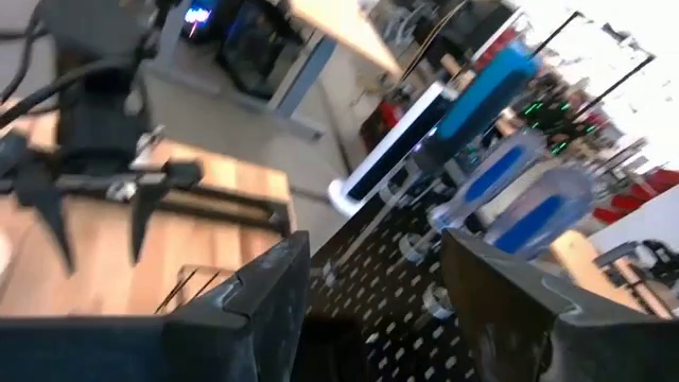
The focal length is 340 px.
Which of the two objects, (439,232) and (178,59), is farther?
(178,59)

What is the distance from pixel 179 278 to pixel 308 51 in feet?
6.387

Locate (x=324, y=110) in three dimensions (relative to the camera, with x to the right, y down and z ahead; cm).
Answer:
(-11.1, -65.1, 290.1)

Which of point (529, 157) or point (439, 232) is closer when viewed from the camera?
point (529, 157)

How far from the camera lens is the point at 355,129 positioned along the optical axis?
9.903 feet

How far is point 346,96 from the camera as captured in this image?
11.168ft

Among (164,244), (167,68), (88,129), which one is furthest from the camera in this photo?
(167,68)

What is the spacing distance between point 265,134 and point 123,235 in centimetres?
170.0

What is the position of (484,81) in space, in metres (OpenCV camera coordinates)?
(0.113, -0.082, 0.264)

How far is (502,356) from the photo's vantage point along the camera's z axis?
73mm

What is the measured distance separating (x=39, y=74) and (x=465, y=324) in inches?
82.25

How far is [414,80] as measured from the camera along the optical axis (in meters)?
4.034

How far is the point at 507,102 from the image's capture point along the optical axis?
10.33 inches

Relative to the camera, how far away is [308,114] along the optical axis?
2693 millimetres

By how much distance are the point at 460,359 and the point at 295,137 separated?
2.171 m

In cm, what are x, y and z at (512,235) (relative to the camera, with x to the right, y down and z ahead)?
(10.3, 2.8, 20.2)

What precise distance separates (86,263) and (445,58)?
356.0cm

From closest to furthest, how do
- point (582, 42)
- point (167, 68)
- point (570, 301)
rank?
point (570, 301), point (167, 68), point (582, 42)

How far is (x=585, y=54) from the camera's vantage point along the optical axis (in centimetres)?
320.5

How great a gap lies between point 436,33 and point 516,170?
3.830 m

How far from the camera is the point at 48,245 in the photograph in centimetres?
47.7

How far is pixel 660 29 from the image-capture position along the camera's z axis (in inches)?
131.30

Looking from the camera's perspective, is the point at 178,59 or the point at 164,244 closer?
the point at 164,244
